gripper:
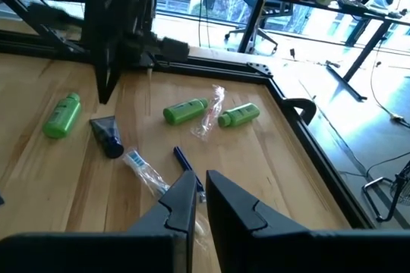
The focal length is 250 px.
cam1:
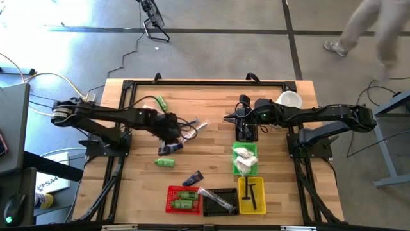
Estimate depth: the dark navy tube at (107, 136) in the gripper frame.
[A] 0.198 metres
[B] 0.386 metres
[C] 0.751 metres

B

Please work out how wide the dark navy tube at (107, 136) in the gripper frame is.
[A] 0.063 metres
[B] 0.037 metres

B

